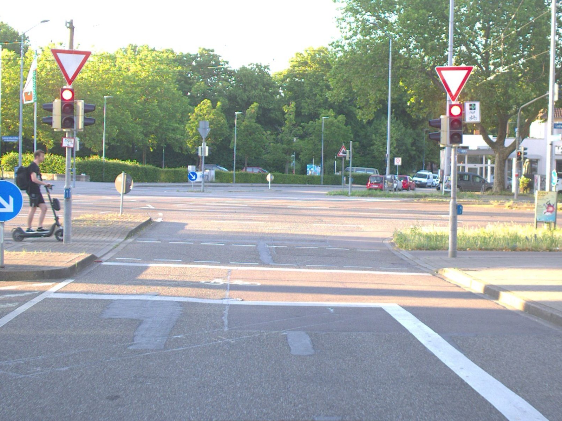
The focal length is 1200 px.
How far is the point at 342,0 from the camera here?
80.0 m

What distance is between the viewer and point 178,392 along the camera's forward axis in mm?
8787

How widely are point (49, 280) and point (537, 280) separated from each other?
721 cm

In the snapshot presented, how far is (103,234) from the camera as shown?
1054 inches

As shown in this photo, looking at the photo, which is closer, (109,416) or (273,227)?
(109,416)

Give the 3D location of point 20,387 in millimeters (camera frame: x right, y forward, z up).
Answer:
(-1918, 8868, -1300)

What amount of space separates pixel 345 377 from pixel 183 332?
289 centimetres

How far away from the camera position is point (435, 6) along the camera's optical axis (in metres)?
76.3

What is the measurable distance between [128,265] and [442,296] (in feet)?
19.5

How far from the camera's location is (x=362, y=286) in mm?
17949

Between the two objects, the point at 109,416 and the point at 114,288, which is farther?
the point at 114,288

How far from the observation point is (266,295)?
16.2m

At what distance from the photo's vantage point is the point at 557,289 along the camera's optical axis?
16766 mm

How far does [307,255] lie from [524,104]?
51147mm

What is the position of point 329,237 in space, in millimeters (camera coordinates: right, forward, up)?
(1216, 30383, -681)

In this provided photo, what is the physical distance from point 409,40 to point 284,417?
67.6 m

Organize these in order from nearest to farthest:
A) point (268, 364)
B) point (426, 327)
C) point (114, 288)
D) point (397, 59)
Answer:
point (268, 364), point (426, 327), point (114, 288), point (397, 59)

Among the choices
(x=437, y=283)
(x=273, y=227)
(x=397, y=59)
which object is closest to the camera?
(x=437, y=283)

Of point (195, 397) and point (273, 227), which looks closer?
point (195, 397)

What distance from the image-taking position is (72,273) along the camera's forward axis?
17.4 meters

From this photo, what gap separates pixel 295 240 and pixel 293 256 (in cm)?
472

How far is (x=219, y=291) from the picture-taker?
1638 centimetres

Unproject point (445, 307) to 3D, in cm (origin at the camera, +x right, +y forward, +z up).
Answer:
(208, 1518, -122)
